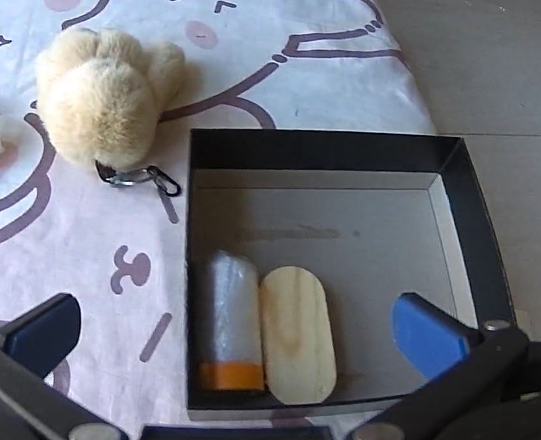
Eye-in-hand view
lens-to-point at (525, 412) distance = 5.8 centimetres.
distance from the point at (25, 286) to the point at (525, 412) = 28.1 centimetres.
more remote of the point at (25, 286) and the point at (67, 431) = The point at (25, 286).
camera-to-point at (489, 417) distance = 5.9 centimetres.
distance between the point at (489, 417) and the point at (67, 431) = 7.0 centimetres.
